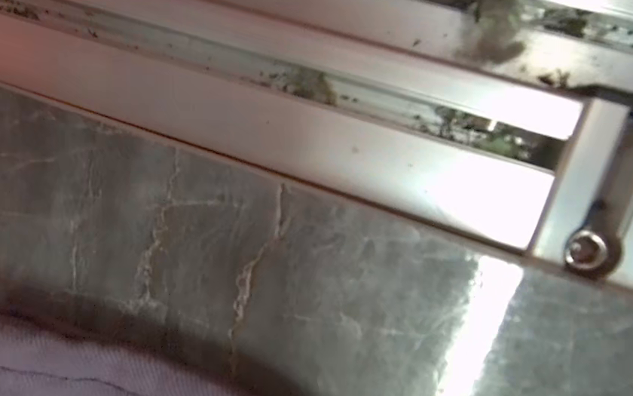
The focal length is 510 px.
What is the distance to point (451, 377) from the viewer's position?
140 mm

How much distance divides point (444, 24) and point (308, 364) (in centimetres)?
10.7

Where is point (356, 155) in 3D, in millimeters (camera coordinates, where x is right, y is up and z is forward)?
(9, 11, 151)

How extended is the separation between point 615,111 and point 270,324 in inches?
3.95

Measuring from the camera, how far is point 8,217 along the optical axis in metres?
0.129

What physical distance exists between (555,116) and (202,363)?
0.111 meters

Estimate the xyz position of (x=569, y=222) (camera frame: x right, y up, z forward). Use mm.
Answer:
(62, -6, 156)

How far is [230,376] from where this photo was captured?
0.138 metres

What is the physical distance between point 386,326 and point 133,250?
0.069 meters

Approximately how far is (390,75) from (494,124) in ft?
0.101

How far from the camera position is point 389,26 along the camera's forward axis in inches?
6.93

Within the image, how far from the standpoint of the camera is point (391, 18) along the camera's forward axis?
0.176m

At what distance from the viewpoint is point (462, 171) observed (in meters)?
0.153

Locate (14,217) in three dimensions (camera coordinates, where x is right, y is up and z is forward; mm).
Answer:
(-86, -5, 130)

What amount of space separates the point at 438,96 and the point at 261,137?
4.9cm

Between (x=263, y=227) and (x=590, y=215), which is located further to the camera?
(x=590, y=215)

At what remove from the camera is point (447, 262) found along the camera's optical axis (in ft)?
0.451

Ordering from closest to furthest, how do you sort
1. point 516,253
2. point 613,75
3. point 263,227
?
point 263,227, point 516,253, point 613,75

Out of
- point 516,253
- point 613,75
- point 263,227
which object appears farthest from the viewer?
point 613,75

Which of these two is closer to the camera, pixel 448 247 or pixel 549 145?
pixel 448 247

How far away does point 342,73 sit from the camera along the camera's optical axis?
5.99 inches

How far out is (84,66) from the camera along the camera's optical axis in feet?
0.471

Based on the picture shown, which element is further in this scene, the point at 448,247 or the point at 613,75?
the point at 613,75
